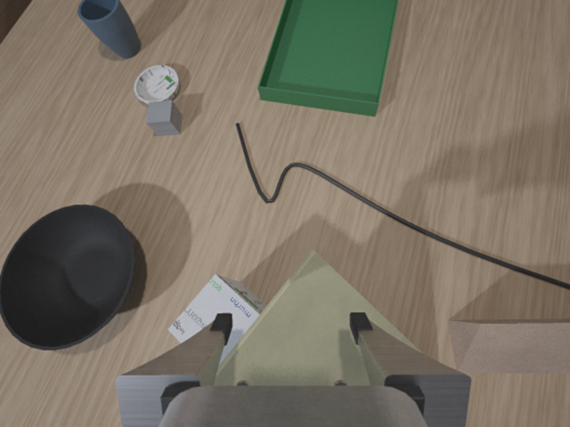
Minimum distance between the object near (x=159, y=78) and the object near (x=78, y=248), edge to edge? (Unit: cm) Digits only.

15.1

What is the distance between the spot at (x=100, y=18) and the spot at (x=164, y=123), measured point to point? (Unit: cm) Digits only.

18.8

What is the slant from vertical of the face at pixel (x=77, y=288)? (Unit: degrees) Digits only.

90

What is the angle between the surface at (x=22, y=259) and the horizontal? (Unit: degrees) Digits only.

62

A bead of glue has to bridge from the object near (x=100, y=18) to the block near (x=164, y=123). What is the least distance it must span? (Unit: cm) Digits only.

10.7

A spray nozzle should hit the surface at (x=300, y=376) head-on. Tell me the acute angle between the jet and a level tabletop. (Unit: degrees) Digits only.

53

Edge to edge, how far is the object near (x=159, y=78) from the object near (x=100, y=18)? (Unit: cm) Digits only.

4.2

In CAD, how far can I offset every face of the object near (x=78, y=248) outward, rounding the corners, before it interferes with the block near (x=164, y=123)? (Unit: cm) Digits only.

11.1

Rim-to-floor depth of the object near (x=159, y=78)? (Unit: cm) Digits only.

0.9

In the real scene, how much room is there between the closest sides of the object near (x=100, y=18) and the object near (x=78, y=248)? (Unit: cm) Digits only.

22.3

